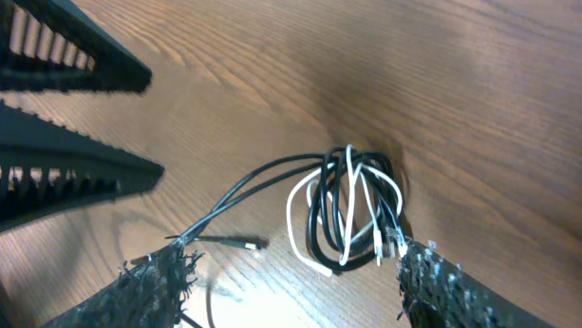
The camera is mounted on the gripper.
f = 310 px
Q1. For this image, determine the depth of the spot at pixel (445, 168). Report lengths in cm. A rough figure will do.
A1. Roughly 29 cm.

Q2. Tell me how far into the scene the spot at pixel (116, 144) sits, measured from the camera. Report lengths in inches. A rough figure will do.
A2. I'd estimate 17 in.

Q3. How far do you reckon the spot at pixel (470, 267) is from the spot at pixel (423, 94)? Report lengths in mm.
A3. Just about 173 mm.

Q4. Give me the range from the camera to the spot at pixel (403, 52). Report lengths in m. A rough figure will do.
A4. I'd say 0.35 m.

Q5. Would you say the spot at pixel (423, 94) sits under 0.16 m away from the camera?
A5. nope

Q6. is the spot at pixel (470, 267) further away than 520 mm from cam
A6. nope

